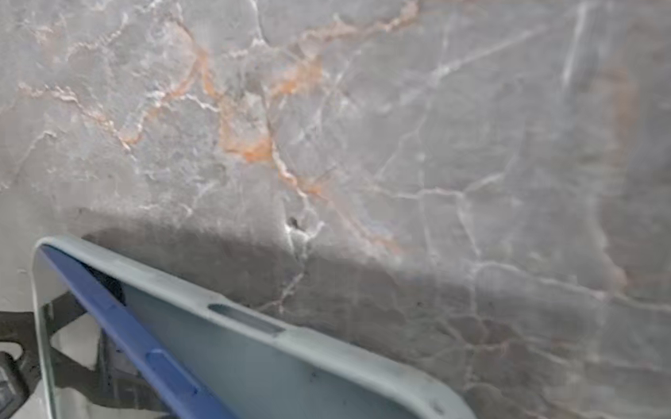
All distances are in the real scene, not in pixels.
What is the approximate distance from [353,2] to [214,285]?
0.216 ft

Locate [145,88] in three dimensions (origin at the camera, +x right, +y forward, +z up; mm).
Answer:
(-49, 138, 28)

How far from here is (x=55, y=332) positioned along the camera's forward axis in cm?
15.5

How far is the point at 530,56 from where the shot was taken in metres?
0.083

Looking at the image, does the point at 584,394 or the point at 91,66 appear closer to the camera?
the point at 584,394

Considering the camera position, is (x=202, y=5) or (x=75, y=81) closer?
(x=202, y=5)

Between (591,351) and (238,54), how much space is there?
0.084 meters

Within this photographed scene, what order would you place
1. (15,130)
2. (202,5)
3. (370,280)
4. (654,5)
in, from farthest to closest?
(15,130) > (202,5) > (370,280) > (654,5)

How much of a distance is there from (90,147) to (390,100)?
0.102m

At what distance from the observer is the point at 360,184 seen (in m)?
0.101

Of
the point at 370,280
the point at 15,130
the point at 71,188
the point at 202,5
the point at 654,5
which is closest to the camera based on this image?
the point at 654,5

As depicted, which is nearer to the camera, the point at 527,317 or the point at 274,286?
the point at 527,317

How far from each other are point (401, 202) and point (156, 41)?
0.248 feet

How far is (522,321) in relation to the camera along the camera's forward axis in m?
0.085

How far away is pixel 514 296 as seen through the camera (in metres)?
0.086

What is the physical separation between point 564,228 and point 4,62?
19.1cm

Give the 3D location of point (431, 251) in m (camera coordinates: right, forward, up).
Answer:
(0.016, 0.094, -0.007)

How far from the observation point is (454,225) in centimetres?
9.1

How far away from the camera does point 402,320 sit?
0.098 meters

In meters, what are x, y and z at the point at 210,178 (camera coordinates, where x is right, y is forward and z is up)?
(-0.029, 0.126, 0.006)

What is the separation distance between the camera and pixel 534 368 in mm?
85

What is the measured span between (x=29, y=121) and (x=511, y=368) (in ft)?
0.564

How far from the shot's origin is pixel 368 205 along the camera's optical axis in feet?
0.330
